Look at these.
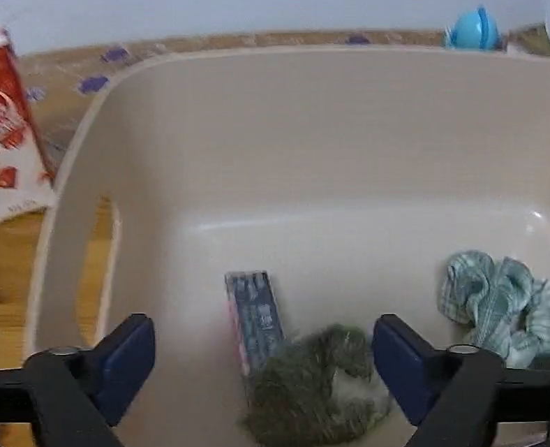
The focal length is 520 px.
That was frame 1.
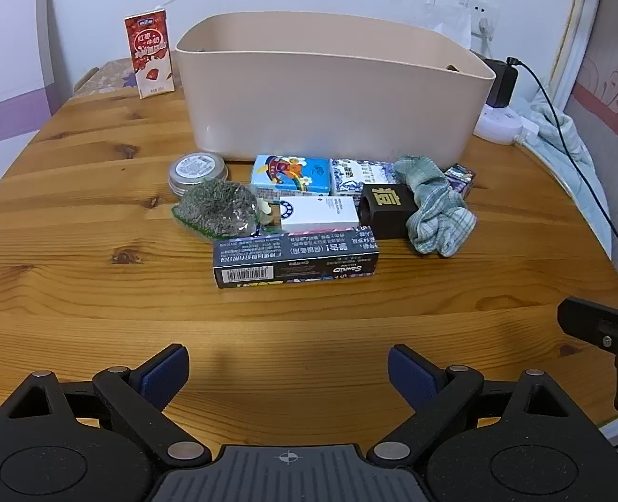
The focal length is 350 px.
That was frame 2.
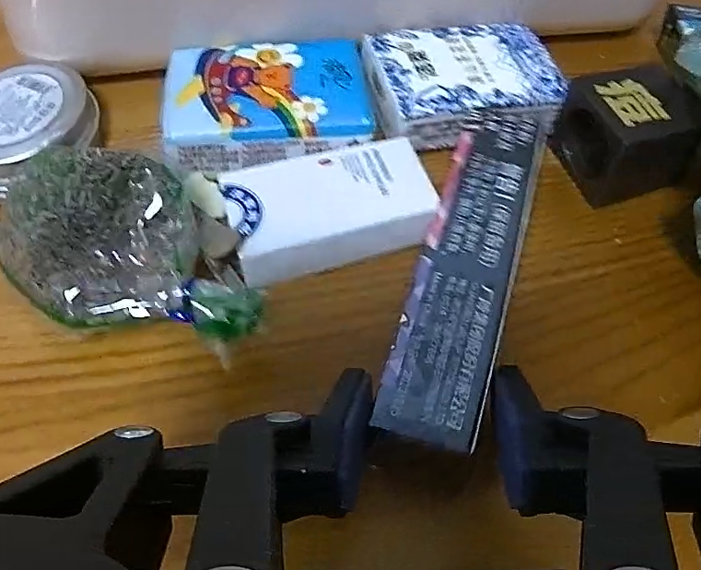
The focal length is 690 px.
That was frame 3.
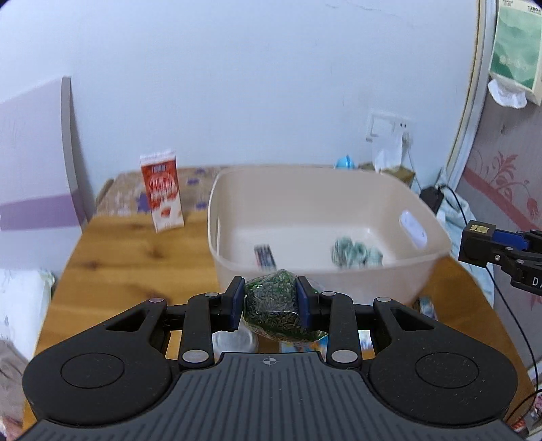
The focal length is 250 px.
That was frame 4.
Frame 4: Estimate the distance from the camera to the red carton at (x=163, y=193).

0.373 metres

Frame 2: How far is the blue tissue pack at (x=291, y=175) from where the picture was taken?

0.280 metres

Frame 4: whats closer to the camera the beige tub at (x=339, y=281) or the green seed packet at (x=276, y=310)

The green seed packet

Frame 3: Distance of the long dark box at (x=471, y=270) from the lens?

0.161 metres

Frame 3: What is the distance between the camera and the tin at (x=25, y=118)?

0.196 metres

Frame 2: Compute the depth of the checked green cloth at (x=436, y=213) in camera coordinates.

0.231 metres

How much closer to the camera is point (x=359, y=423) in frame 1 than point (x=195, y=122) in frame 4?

0.323 metres

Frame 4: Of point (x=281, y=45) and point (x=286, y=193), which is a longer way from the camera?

Point (x=281, y=45)

